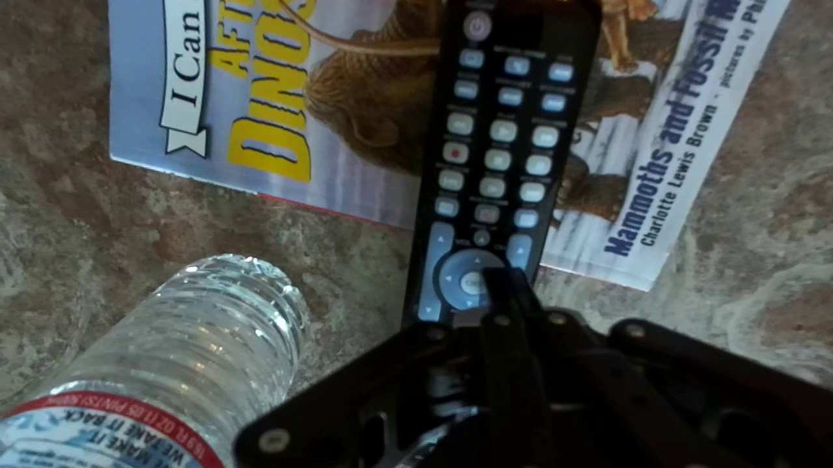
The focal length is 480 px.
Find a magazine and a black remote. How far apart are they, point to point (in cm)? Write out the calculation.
Magazine: at (258, 111), depth ≈ 18.7 cm
Black remote: at (518, 43), depth ≈ 15.4 cm
Offset across the image ≈ 9.6 cm
Depth offset = 18.7 − 15.4 = 3.3 cm
Distance = √(offset across the image² + depth offset²) = √(9.6² + 3.3²) = 10.2 cm
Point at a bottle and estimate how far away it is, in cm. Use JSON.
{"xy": [148, 405], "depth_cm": 12.4}
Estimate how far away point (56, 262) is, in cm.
21.9
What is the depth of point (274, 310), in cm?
18.7
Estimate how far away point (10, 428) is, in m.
0.11
